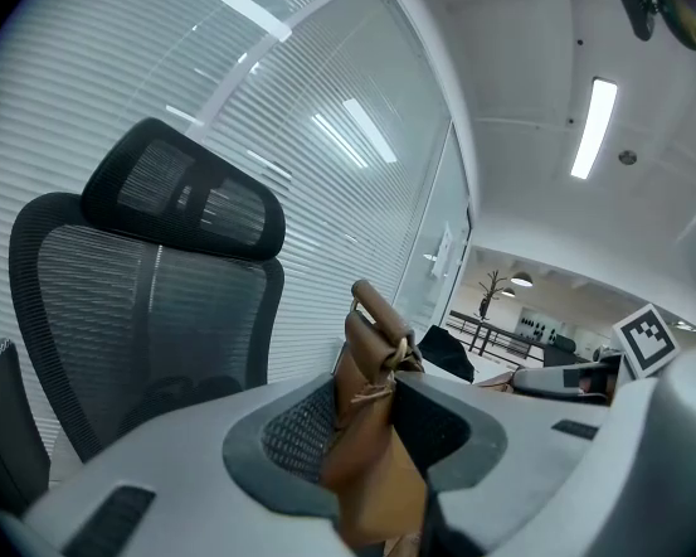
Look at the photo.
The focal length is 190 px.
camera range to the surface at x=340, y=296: 74 centimeters
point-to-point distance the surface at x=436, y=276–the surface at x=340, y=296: 115 centimeters
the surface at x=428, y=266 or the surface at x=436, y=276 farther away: the surface at x=436, y=276
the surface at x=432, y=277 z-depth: 150 centimeters
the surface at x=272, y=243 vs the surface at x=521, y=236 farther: the surface at x=521, y=236
